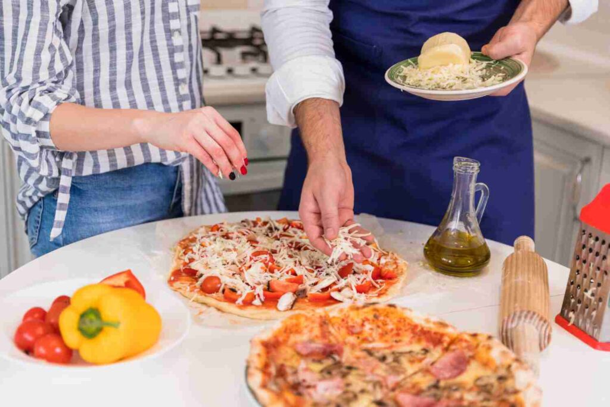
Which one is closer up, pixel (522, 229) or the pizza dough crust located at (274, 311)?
The pizza dough crust located at (274, 311), it seems.
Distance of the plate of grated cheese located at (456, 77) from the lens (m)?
It's roughly 1.551 metres from the lens.
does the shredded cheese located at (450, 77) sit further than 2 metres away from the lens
no
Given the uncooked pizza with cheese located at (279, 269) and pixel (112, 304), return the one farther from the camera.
I think the uncooked pizza with cheese located at (279, 269).
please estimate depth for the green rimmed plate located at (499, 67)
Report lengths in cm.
Roughly 160.7 centimetres.
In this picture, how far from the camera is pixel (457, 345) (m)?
About 1.236 metres.
